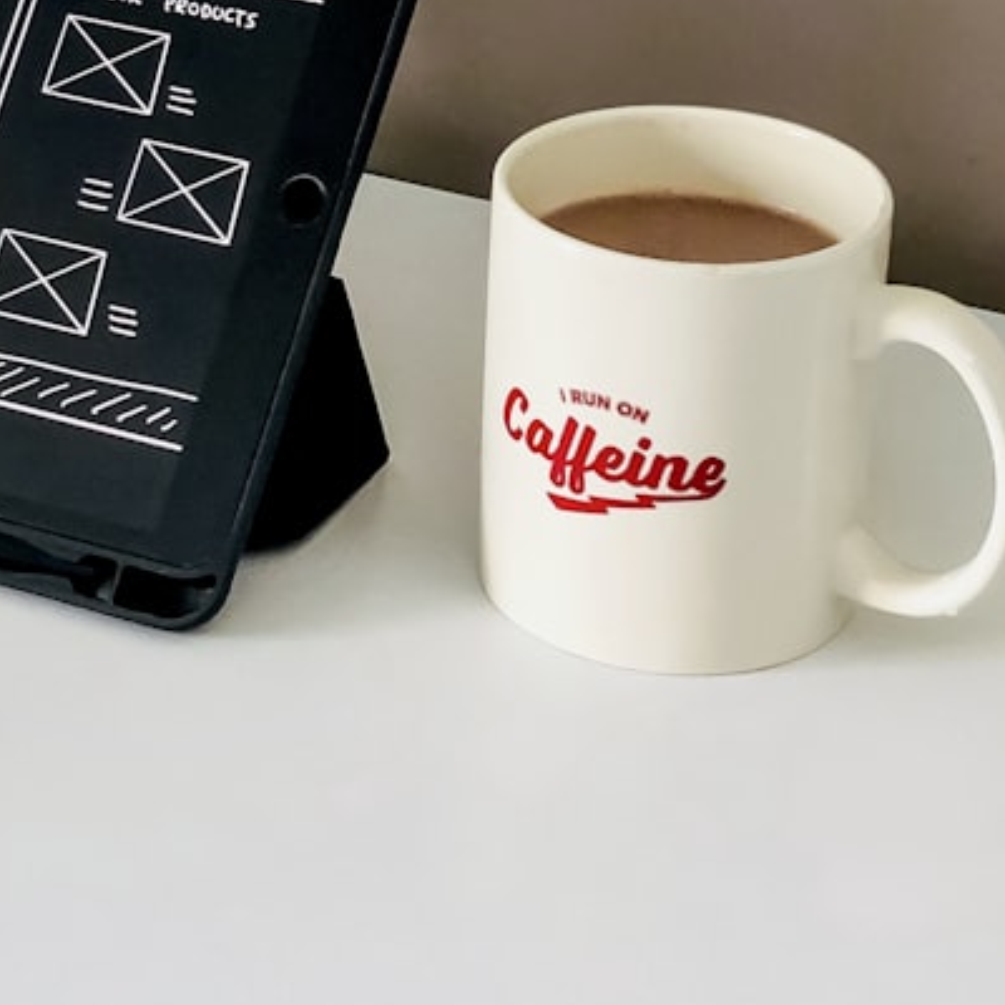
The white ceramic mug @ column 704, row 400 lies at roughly 879 millimetres from the camera.
